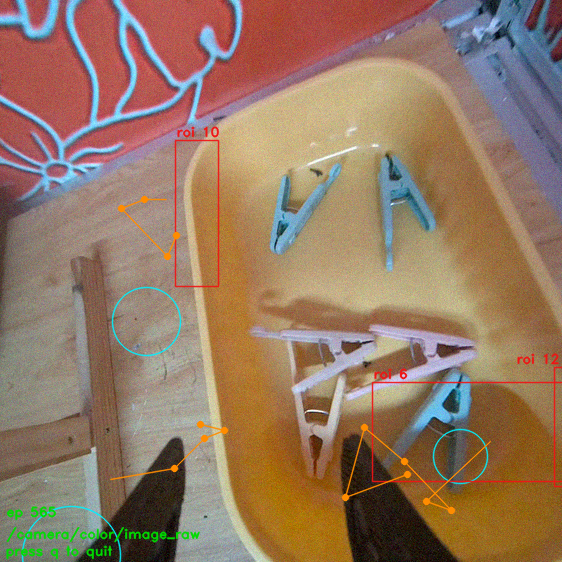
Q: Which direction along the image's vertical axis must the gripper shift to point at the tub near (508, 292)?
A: up
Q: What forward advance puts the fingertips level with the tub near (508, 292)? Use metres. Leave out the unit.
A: 0.075
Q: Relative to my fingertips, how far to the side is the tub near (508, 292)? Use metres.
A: right: 0.120
